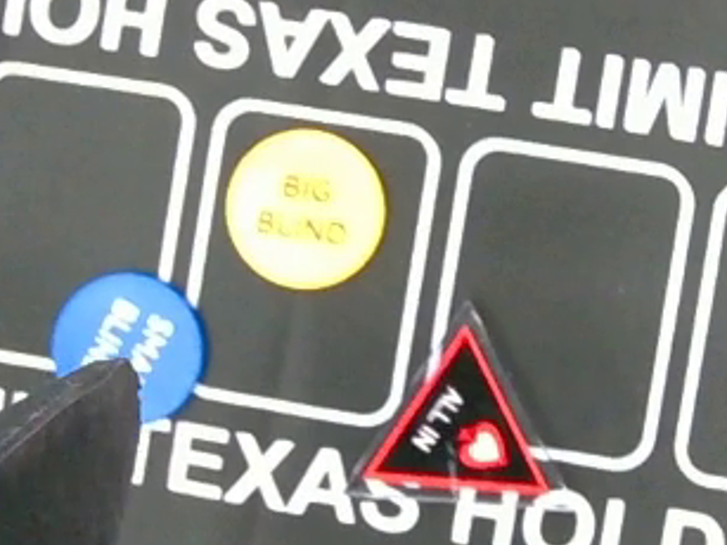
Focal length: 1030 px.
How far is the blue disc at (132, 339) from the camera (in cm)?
33.0
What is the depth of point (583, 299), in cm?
31.8
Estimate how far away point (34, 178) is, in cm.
32.8
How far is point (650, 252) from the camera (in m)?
0.317
